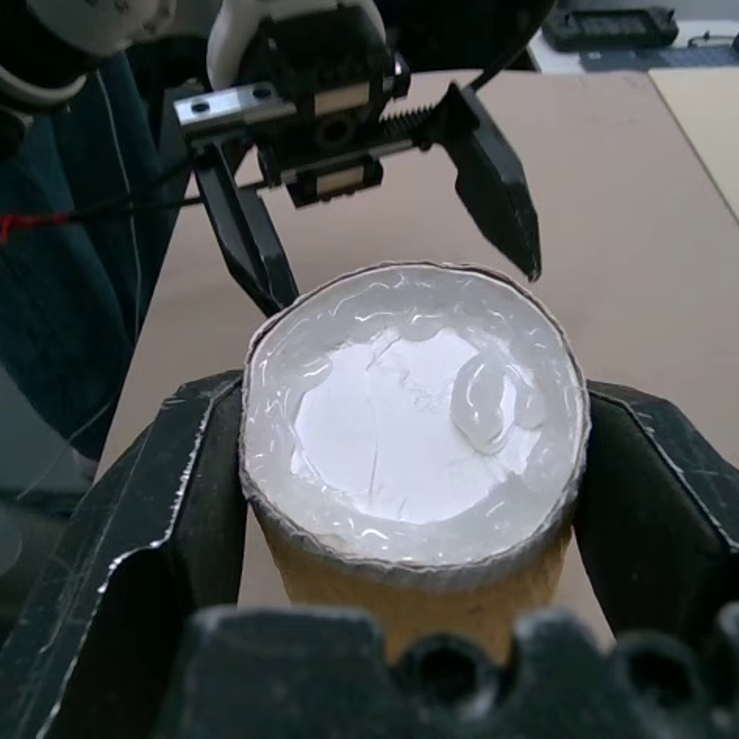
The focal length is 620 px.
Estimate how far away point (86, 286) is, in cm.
74.9
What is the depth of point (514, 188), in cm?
20.1
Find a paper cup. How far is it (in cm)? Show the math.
Pixel: (417, 402)
Endpoints: (241, 458), (581, 463)
Size in the image = sqrt((581 - 241)^2 + (463 - 458)^2) = 340 px
Real size: about 4.6 cm
Depth = focal length * real size / size in the image = 620 * 4.6 / 340 = 8.4 cm
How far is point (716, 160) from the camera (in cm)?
45.6
